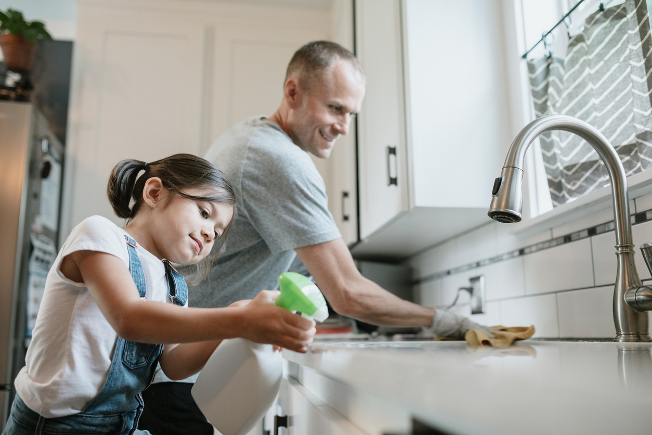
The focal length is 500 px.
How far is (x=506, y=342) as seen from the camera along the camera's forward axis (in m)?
0.98

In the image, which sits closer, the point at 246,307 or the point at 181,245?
the point at 246,307

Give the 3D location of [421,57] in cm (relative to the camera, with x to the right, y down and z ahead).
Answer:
(27, -46, 144)

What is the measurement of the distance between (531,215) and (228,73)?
6.06 feet

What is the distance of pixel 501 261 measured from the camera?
56.9 inches

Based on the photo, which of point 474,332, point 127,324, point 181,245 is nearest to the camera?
point 127,324

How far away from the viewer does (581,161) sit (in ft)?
3.84

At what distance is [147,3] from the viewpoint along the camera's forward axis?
261 centimetres

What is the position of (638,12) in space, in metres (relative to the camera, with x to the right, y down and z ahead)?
(0.65, -0.42, 1.04)

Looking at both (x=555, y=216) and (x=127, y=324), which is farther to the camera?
(x=555, y=216)

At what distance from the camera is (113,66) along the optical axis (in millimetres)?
2535

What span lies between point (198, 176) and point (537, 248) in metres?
0.87

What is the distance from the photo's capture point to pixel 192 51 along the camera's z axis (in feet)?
8.56

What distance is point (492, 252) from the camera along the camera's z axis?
1503 millimetres

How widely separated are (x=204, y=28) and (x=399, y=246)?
1581mm

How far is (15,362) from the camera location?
1.95m

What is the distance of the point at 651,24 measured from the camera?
0.99 meters

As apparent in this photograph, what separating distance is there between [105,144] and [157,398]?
67.8 inches

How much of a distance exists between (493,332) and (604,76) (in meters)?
0.63

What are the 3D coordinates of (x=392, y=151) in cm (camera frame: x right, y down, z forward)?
(20, -20, 150)

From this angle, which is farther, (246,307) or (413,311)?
(413,311)

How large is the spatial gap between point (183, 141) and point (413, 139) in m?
1.50

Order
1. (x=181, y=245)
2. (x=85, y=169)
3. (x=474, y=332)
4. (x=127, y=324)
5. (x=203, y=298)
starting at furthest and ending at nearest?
(x=85, y=169) → (x=203, y=298) → (x=474, y=332) → (x=181, y=245) → (x=127, y=324)
